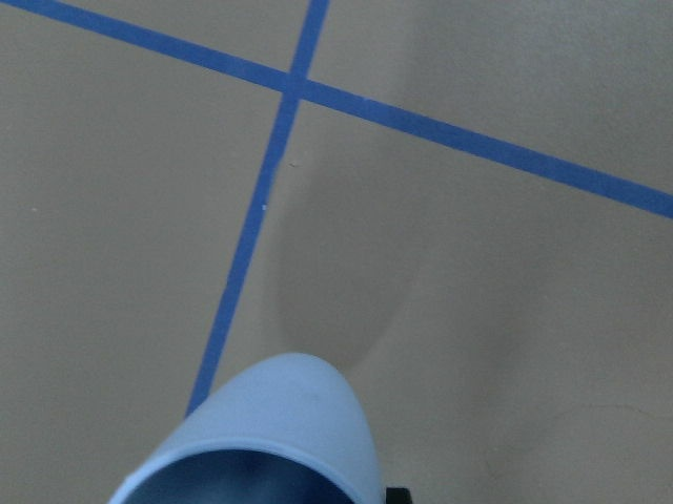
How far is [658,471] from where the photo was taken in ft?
0.755

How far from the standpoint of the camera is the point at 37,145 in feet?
0.941

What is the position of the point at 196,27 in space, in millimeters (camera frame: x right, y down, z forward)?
(-75, -119, 258)

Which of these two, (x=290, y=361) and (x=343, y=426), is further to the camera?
(x=290, y=361)

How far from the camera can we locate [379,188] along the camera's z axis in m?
0.245

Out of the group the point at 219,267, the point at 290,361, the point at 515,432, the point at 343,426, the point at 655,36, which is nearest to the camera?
the point at 343,426

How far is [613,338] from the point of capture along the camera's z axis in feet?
0.750

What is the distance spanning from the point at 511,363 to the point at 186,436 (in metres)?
0.177

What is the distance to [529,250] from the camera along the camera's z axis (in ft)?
0.764

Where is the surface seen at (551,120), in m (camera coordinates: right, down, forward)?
(0.100, -0.061, 0.225)

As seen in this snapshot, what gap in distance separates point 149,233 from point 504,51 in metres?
0.209

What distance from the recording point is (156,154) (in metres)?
0.270

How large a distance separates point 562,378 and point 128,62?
0.282 meters

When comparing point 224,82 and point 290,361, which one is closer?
point 290,361

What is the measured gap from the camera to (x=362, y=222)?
0.249 m

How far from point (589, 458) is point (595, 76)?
18.2 cm

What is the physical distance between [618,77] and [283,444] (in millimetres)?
215

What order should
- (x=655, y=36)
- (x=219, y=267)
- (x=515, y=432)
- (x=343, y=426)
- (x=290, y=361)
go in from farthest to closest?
(x=219, y=267) > (x=515, y=432) > (x=655, y=36) > (x=290, y=361) > (x=343, y=426)

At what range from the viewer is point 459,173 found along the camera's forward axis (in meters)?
0.236

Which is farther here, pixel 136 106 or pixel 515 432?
pixel 136 106

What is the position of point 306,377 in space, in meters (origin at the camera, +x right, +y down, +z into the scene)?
(-0.010, 0.040, 0.154)

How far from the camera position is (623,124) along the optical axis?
0.718ft

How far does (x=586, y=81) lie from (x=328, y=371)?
173 mm
